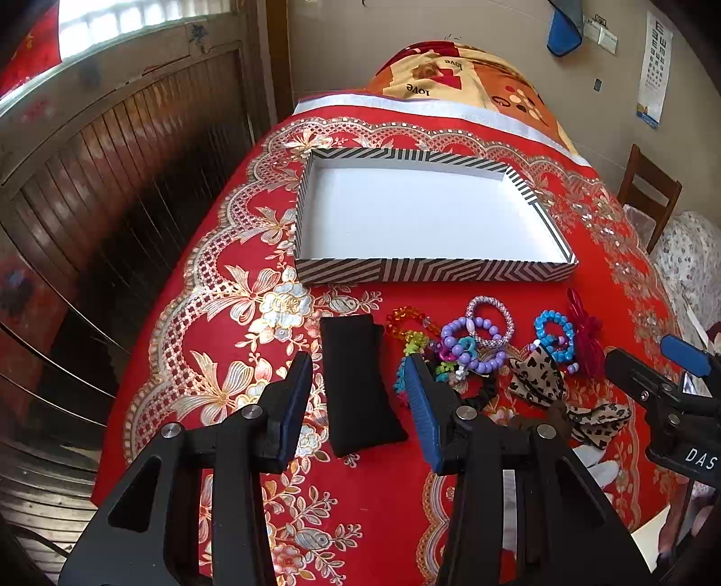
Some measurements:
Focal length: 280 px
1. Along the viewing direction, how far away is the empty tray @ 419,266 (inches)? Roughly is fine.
10 inches
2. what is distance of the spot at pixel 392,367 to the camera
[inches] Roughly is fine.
9 inches
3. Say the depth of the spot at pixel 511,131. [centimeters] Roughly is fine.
44 centimeters
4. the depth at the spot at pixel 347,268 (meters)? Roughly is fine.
0.25 meters
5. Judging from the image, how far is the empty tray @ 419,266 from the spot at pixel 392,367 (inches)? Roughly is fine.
4 inches
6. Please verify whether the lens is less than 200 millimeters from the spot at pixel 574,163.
no
